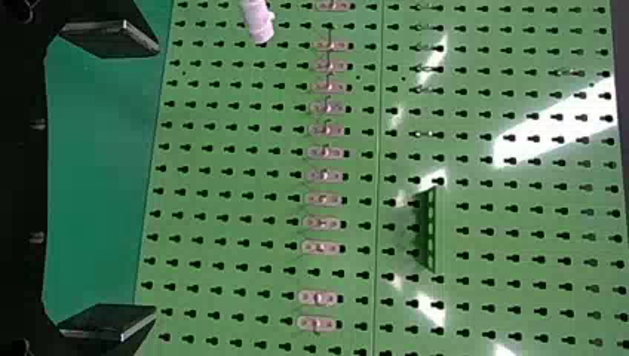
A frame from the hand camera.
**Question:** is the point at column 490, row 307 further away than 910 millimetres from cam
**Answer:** No.

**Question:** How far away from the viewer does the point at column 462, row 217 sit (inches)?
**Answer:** 25.8 inches.

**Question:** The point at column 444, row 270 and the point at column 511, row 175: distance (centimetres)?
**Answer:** 25.8 centimetres.

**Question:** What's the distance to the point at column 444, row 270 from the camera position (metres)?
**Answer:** 0.579 metres.

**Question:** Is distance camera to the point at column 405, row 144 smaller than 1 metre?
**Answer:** Yes.

